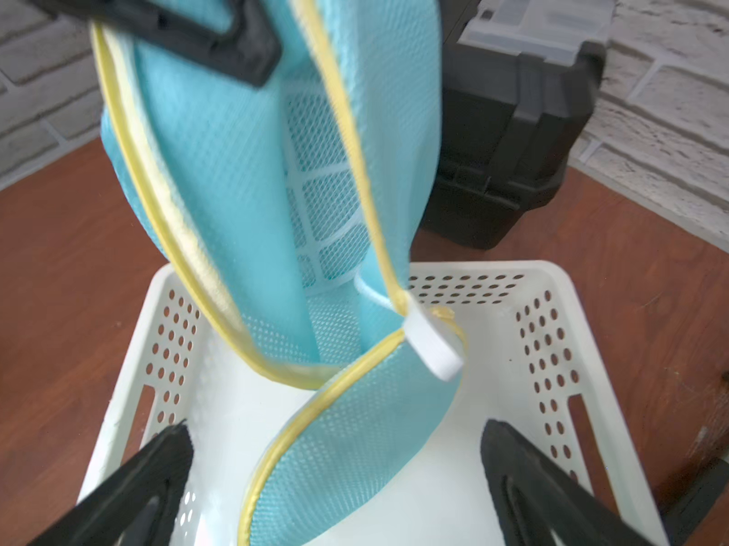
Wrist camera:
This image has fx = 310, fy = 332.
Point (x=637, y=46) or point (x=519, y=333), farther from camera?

Point (x=637, y=46) sits farther back.

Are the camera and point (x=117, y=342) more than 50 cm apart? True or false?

False.

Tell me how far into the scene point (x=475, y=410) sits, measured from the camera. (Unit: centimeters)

28.3 cm or so.

